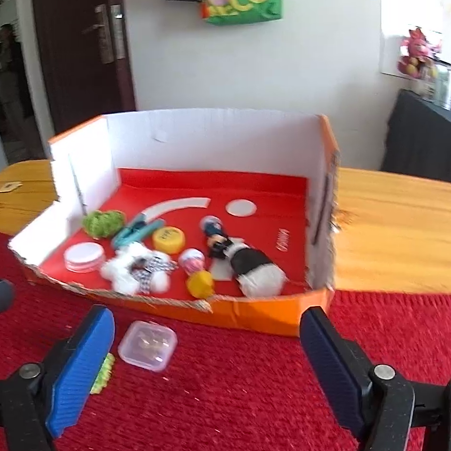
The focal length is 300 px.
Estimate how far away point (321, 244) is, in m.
0.211
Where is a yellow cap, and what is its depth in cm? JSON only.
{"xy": [168, 238], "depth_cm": 24.6}
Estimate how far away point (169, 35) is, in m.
0.980
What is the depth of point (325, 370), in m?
0.082
